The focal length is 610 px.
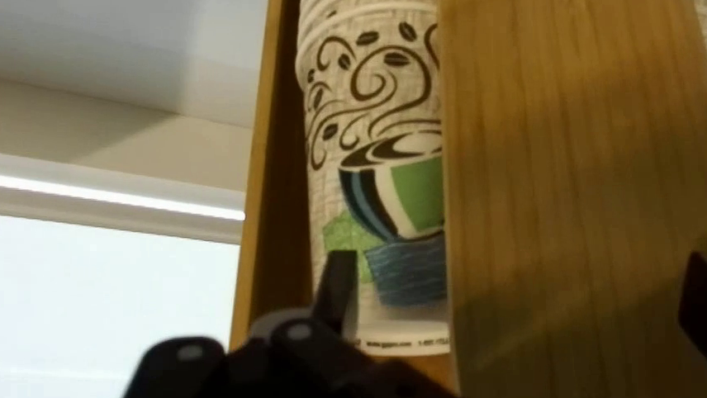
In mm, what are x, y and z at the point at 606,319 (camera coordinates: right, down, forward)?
(69, 33, 161)

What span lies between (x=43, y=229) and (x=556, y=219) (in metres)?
0.82

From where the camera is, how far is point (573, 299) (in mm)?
163

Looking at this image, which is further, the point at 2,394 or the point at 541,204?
the point at 2,394

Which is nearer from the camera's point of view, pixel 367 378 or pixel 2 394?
pixel 367 378

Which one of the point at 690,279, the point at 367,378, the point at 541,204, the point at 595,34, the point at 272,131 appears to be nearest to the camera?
the point at 367,378

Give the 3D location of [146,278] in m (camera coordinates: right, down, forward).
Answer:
(-0.283, 0.110, 0.863)

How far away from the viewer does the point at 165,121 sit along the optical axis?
2.843 ft

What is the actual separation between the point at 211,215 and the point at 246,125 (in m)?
0.14

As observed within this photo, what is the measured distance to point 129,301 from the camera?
2.782 feet

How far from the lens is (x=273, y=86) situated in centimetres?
26.7

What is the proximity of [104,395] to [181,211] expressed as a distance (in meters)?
0.26

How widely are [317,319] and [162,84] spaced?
0.75 meters

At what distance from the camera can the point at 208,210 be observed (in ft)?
2.84

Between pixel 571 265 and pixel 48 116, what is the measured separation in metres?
0.81

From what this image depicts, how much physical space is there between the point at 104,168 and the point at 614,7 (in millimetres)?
745

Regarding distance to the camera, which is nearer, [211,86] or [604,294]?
[604,294]

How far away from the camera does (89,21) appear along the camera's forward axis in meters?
0.71

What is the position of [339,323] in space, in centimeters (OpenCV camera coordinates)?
(-0.3, 2.6, 12.6)

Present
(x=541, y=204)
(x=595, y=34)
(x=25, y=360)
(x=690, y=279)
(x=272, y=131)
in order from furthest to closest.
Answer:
(x=25, y=360)
(x=272, y=131)
(x=595, y=34)
(x=541, y=204)
(x=690, y=279)

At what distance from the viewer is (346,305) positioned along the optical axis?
0.13 metres

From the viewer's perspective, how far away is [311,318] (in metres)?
0.12

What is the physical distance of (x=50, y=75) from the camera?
0.81 metres
